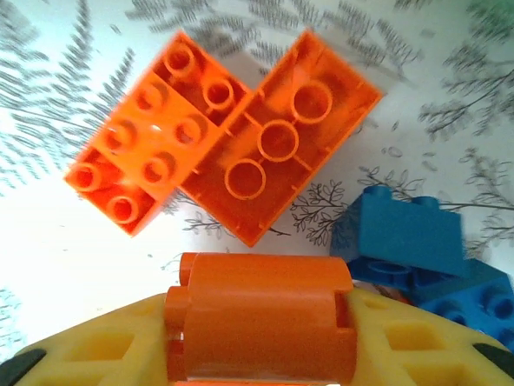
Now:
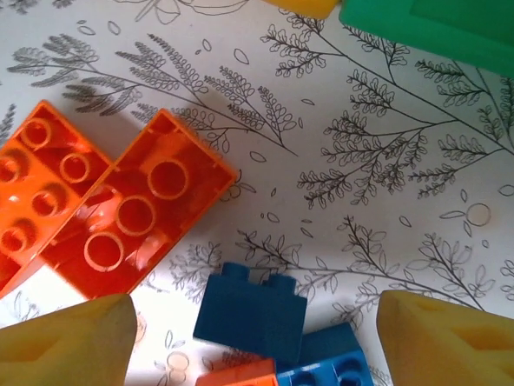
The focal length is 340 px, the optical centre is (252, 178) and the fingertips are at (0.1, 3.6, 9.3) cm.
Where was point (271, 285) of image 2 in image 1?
[419, 203]
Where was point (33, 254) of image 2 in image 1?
[173, 185]
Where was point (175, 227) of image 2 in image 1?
[316, 153]
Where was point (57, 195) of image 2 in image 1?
[199, 123]
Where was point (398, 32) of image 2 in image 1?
out of view
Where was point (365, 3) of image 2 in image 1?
out of view
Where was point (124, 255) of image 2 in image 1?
[266, 182]
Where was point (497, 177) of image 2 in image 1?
out of view
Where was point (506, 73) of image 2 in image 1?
out of view
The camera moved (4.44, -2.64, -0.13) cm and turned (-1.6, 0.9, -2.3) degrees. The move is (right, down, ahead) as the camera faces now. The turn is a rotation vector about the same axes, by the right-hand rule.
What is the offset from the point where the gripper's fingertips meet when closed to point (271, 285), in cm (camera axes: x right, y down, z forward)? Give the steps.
Match in image 1: (419, 203)
Lens distortion: small
Corrected for the turn = (419, 203) rotated by (1.6, -0.9, 2.3) degrees = (411, 200)
Shift in x = 411 - 271 = 140 px
Pixels from centre = 411 - 252 = 159 px
Depth = (focal length * move right - pixels from centre * move ahead) / shift = (340 * 4.44 - 159 * (-0.13)) / 140 = (1509.6 - (-20.67)) / 140 = 1530.27 / 140 = 10.9 cm
Right of the camera = (x - centre x) * depth / focal length = (271 - 252) * 10.9 / 340 = 0.6 cm
Down from the camera = (y - centre y) * depth / focal length = (285 - 178) * 10.9 / 340 = 3.4 cm
From the fingertips = (right, down, depth) - fingertips = (0.6, 3.4, 10.9) - (0.1, 3.6, 9.3) = (0.5, -0.2, 1.6) cm
Would closing now pinch that exact spot? maybe
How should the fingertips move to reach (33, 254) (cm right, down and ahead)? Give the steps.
Match in image 1: (173, 185)
Lens distortion: small
Corrected for the turn = (173, 185) rotated by (1.6, -0.9, 2.3) degrees = (167, 172)
Shift in x = 167 - 33 = 134 px
Pixels from centre = 167 - 252 = -85 px
Depth = (focal length * move right - pixels from centre * move ahead) / shift = (340 * 4.44 - (-85) * (-0.13)) / 134 = (1509.6 - 11.05) / 134 = 1498.55 / 134 = 11.2 cm
Right of the camera = (x - centre x) * depth / focal length = (33 - 252) * 11.2 / 340 = -7.2 cm
Down from the camera = (y - centre y) * depth / focal length = (254 - 178) * 11.2 / 340 = 2.5 cm
From the fingertips = (right, down, depth) - fingertips = (-7.2, 2.5, 11.2) - (0.1, 3.6, 9.3) = (-7.3, -1.1, 1.9) cm
Would closing now pinch that exact spot? no
